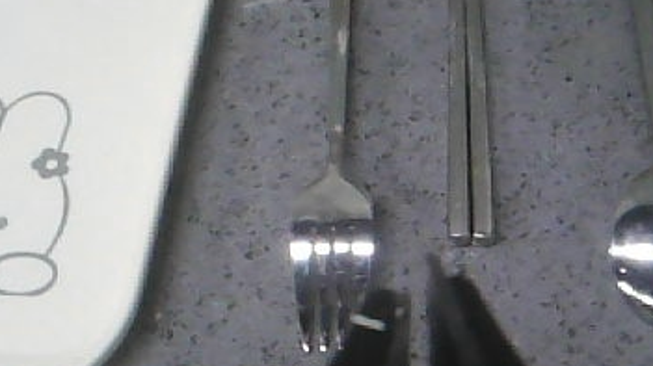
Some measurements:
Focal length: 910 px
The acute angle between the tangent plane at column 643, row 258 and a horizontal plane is 1°.
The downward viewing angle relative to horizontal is 61°.
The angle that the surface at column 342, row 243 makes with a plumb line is 87°.
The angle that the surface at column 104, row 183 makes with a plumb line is 90°.
